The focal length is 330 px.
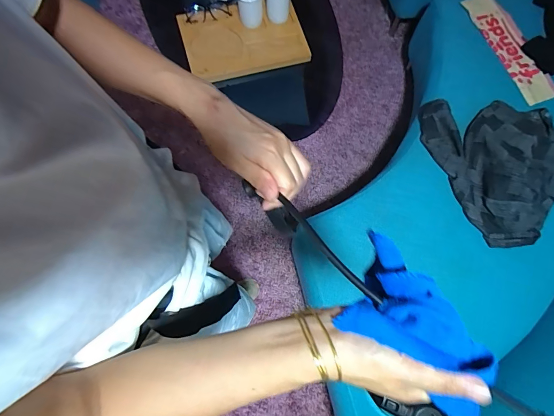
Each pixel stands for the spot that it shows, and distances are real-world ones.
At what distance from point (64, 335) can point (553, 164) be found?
1278 mm

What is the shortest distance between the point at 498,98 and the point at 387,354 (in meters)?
1.151

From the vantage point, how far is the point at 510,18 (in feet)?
3.651

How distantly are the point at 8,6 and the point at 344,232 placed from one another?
31.10 inches

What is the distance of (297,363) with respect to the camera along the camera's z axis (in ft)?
0.791

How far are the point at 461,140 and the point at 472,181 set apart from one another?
0.418ft

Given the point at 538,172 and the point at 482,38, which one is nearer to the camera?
the point at 538,172

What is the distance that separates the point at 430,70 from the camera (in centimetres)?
118.7

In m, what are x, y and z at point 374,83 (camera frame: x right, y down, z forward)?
(0.489, -0.625, 1.583)

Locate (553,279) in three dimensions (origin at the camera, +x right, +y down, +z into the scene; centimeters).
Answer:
(93.7, 24.0, 104.0)

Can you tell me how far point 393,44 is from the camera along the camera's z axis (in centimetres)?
162.0

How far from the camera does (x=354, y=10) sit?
1700mm

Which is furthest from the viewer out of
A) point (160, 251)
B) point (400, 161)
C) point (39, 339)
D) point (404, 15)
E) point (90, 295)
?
point (404, 15)

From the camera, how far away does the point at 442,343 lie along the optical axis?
21.7 centimetres

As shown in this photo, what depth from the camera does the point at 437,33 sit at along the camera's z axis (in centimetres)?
118.8

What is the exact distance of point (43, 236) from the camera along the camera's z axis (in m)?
0.189

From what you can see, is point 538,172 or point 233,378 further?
point 538,172

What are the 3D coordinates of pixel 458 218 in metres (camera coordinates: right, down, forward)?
(0.519, 0.030, 0.897)

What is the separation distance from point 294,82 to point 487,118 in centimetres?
70.9

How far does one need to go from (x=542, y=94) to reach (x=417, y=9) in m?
0.757

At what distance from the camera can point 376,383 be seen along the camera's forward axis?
0.228 metres

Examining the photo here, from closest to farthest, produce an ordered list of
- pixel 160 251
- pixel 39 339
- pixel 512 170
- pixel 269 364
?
pixel 39 339, pixel 269 364, pixel 160 251, pixel 512 170

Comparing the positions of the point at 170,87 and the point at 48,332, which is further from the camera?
the point at 170,87
